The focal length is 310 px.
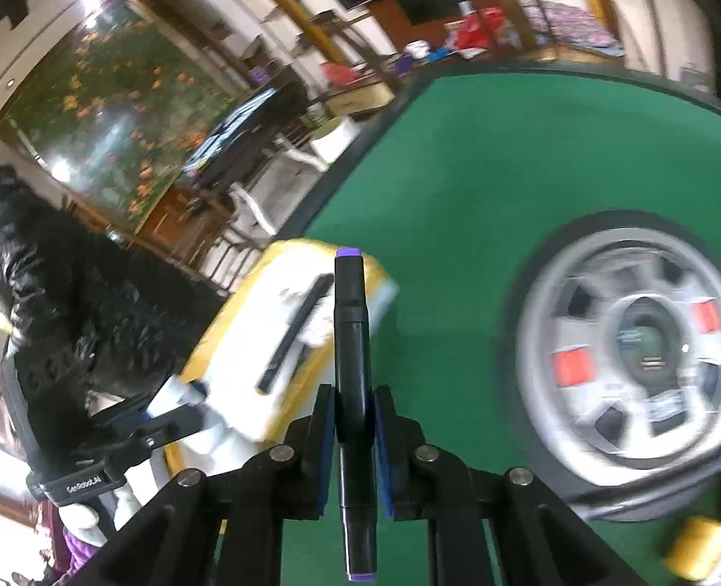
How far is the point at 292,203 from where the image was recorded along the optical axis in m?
2.224

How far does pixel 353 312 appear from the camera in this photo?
11.9 cm

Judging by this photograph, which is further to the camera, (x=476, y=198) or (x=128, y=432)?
(x=476, y=198)

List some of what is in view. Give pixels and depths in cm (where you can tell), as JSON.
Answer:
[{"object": "green table", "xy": [456, 175], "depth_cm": 31.4}, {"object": "tray", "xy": [252, 355]}]

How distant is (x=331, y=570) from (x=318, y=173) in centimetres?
238.2

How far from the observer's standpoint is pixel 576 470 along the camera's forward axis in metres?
0.130

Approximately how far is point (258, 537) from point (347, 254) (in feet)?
0.352

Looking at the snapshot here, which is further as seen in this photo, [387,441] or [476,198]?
[476,198]

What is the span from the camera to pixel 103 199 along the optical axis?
6.751ft

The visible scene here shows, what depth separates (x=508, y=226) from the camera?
0.247 metres

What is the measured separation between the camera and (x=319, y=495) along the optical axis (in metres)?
0.066

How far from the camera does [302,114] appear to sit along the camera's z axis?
1597 millimetres

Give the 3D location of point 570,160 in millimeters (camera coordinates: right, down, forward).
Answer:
(214, -139, 238)

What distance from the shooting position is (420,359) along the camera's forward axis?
0.233 meters

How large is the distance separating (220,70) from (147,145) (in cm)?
110.5

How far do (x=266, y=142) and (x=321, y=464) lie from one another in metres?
1.770

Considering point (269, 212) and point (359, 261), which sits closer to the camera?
point (359, 261)

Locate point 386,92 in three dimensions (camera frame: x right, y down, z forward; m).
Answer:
(0.199, -1.492, 1.930)
